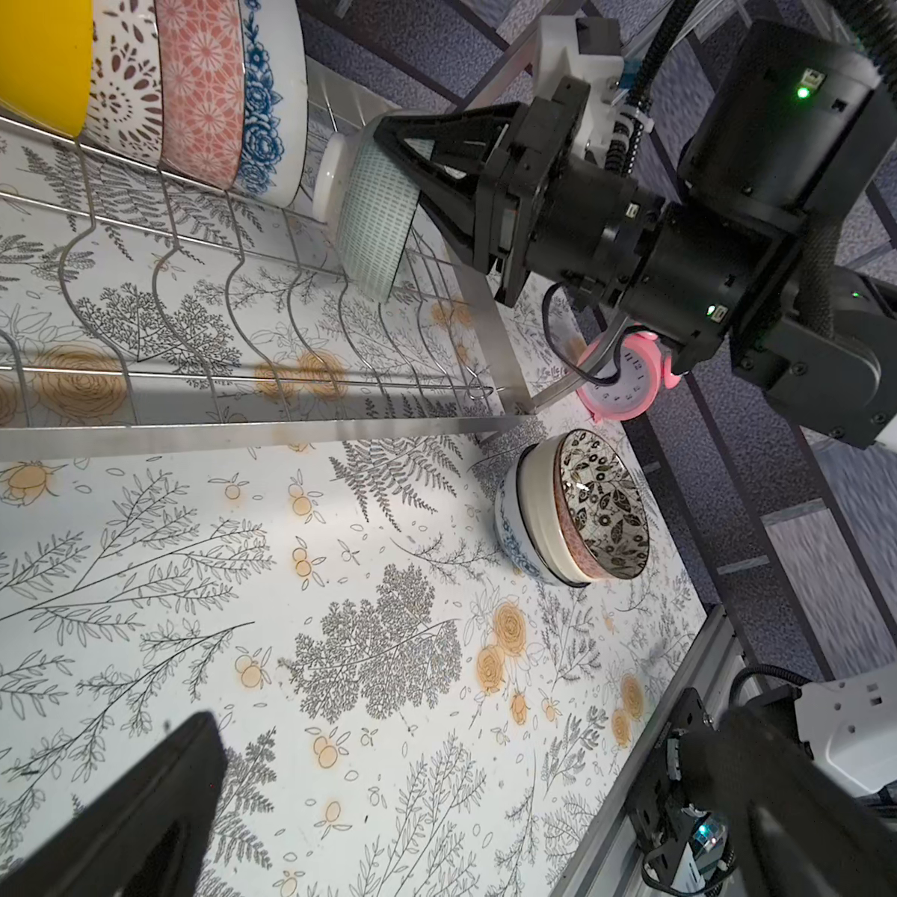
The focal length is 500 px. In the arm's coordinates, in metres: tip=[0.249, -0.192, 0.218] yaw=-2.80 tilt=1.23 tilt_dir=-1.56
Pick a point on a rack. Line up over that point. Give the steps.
Rack: pixel (179, 384)
Going straight down, the gripper lands at: (140, 792)
Offset right in the image ≈ -0.045 m, after correcting for the viewing angle (in raw pixels, the point is right of the landing spot)
Offset up in the image ≈ 0.183 m
Image right, in the arm's axes = (cos(yaw), sin(yaw)) = (cos(-2.80), sin(-2.80)) = (-0.942, -0.335)
Image up, in the arm's axes = (-sin(yaw), cos(yaw)) = (0.335, -0.942)
Move = offset right × image right + offset up × image up = -0.045 × (-0.942, -0.335) + 0.183 × (0.335, -0.942) = (0.104, -0.157) m
Goal = tip + move = (0.249, -0.192) + (0.104, -0.157) = (0.353, -0.349) m
Distance to move = √(0.104² + (-0.157)²) = 0.188 m
Lined up before the move (within 0.02 m)? 0.188 ≥ 0.02, so no
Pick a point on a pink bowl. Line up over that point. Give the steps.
Pink bowl: pixel (189, 95)
Going straight down, the gripper lands at: (140, 792)
Offset right in the image ≈ -0.099 m, after correcting for the viewing angle (in raw pixels, the point is right of the landing spot)
Offset up in the image ≈ 0.256 m
Image right, in the arm's axes = (cos(yaw), sin(yaw)) = (cos(-2.80), sin(-2.80)) = (-0.942, -0.335)
Image up, in the arm's axes = (-sin(yaw), cos(yaw)) = (0.335, -0.942)
Move = offset right × image right + offset up × image up = -0.099 × (-0.942, -0.335) + 0.256 × (0.335, -0.942) = (0.179, -0.208) m
Goal = tip + move = (0.249, -0.192) + (0.179, -0.208) = (0.428, -0.400) m
Distance to move = √(0.179² + (-0.208)²) = 0.274 m
Lined up before the move (within 0.02 m)? 0.274 ≥ 0.02, so no
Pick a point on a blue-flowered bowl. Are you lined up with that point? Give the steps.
Blue-flowered bowl: pixel (513, 537)
Going straight down, the gripper lands at: (140, 792)
Offset right in the image ≈ 0.199 m
Offset up in the image ≈ 0.164 m
Image right, in the arm's axes = (cos(yaw), sin(yaw)) = (cos(-2.80), sin(-2.80)) = (-0.942, -0.335)
Image up, in the arm's axes = (-sin(yaw), cos(yaw)) = (0.335, -0.942)
Move = offset right × image right + offset up × image up = 0.199 × (-0.942, -0.335) + 0.164 × (0.335, -0.942) = (-0.133, -0.221) m
Goal = tip + move = (0.249, -0.192) + (-0.133, -0.221) = (0.116, -0.413) m
Distance to move = √((-0.133)² + (-0.221)²) = 0.258 m
Lined up (within 0.02 m)? 0.258 ≥ 0.02, so no
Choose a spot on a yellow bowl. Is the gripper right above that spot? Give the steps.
Yellow bowl: pixel (15, 45)
Going straight down, the gripper lands at: (140, 792)
Offset right in the image ≈ -0.155 m
Offset up in the image ≈ 0.228 m
Image right, in the arm's axes = (cos(yaw), sin(yaw)) = (cos(-2.80), sin(-2.80)) = (-0.942, -0.335)
Image up, in the arm's axes = (-sin(yaw), cos(yaw)) = (0.335, -0.942)
Move = offset right × image right + offset up × image up = -0.155 × (-0.942, -0.335) + 0.228 × (0.335, -0.942) = (0.222, -0.163) m
Goal = tip + move = (0.249, -0.192) + (0.222, -0.163) = (0.471, -0.355) m
Distance to move = √(0.222² + (-0.163)²) = 0.275 m
Lined up (within 0.02 m)? 0.275 ≥ 0.02, so no
